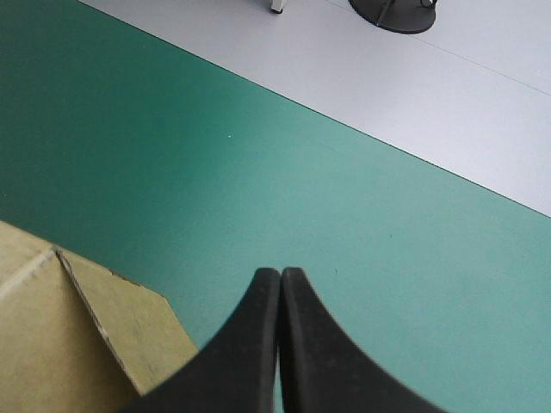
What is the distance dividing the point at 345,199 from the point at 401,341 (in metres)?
0.169

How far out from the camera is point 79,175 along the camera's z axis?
46.8 cm

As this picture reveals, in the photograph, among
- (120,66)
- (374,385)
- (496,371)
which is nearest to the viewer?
(374,385)

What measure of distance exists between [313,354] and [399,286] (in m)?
0.410

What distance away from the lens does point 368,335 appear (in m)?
0.423

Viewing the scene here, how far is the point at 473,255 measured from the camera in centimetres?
49.9

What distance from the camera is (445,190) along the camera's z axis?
0.549 metres

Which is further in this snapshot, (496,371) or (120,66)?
(120,66)

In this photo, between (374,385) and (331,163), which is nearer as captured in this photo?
(374,385)

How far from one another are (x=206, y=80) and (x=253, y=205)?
0.209m

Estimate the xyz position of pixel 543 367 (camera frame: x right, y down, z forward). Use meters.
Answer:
(0.274, 0.185, 0.437)

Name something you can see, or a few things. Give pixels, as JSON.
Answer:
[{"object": "box", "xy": [52, 344]}]

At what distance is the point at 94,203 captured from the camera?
45.2cm

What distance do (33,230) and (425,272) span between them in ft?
1.354

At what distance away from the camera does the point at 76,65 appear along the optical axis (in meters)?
0.559

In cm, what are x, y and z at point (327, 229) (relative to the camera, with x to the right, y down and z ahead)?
(6.0, 4.9, 48.5)

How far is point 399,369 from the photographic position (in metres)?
0.410

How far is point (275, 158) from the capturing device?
0.530 m
